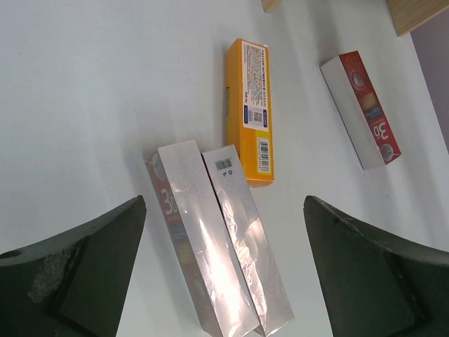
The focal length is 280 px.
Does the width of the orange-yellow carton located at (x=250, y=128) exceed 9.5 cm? No
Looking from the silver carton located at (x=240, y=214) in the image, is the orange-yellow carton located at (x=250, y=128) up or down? up
